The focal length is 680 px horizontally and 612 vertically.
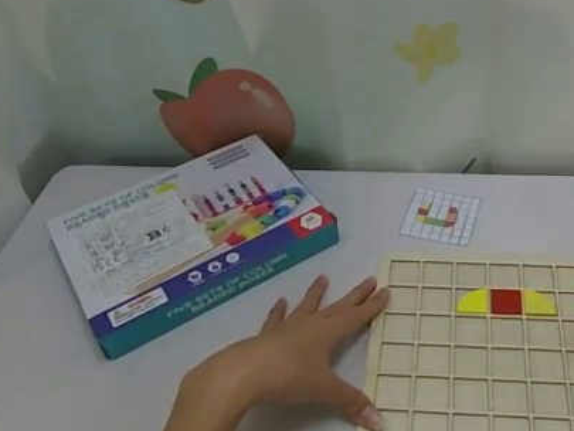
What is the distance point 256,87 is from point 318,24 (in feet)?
0.42

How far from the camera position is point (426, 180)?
0.71 metres

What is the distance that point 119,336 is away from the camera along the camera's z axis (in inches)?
24.29

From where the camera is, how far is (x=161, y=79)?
0.71m

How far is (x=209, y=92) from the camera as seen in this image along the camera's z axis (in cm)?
72.4

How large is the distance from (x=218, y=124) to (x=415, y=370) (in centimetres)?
35.7

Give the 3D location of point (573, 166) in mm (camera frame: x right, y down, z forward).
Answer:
(308, -55, 704)

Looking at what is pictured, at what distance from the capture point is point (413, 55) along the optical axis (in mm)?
589

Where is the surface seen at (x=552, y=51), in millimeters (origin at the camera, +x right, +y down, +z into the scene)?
(242, -165, 586)

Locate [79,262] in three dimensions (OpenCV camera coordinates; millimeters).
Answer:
(-180, 42, 663)

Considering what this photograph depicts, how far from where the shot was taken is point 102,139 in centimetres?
79.4

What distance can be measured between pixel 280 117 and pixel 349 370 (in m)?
0.31

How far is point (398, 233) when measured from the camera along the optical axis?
662 mm

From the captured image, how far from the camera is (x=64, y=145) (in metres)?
0.81

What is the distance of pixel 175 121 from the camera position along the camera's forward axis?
758mm
